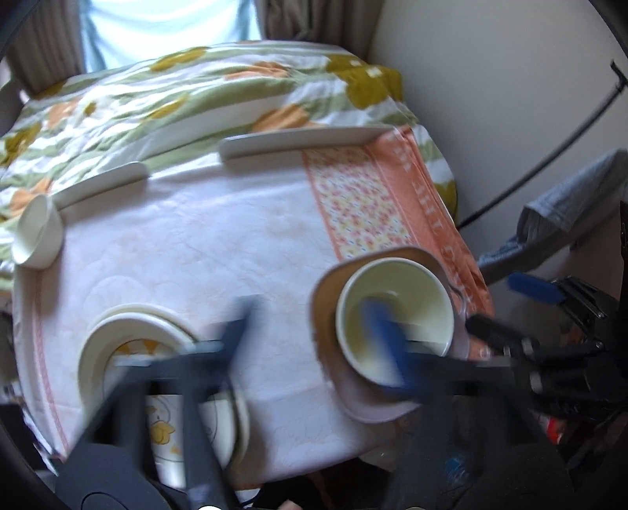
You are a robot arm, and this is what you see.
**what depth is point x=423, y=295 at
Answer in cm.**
The depth is 21.1 centimetres.

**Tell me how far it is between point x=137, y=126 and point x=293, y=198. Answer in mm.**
Close to 531 millimetres.

